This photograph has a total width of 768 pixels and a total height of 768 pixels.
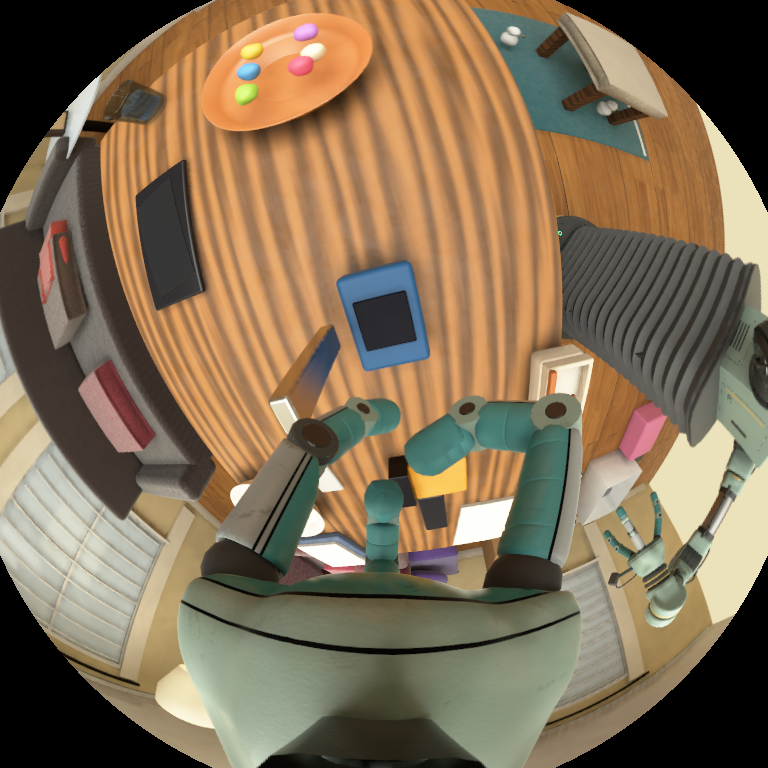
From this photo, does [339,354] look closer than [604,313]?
Yes

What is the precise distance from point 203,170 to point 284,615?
1.684 feet

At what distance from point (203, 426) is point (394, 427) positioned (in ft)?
1.95

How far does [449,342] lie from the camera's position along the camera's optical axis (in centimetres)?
38.9

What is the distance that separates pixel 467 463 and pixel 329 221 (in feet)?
1.78

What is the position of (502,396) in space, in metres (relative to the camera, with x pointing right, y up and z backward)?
(0.222, -0.023, -0.440)

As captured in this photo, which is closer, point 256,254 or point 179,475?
point 256,254

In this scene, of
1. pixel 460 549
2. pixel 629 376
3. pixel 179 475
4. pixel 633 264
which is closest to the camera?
pixel 633 264

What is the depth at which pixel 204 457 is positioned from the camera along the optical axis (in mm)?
1222

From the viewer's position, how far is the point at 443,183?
0.865 feet

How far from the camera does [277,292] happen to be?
13.80 inches

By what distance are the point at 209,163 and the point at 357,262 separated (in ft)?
1.05

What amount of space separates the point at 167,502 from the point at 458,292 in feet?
10.69

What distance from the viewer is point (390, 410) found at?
123mm

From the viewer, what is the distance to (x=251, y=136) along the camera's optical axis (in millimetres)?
211

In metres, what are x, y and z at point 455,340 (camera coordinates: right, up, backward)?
(0.113, 0.069, -0.387)

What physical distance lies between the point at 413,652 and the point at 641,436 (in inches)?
100.81

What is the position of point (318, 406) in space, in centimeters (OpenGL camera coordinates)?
(-12.2, -4.2, -46.0)

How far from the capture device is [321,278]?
34.1 centimetres

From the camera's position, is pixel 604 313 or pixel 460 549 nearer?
pixel 604 313

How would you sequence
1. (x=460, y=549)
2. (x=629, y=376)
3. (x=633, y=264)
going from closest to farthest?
1. (x=633, y=264)
2. (x=629, y=376)
3. (x=460, y=549)

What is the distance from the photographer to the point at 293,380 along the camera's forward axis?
19.1cm

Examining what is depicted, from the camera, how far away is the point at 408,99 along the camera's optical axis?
0.19m
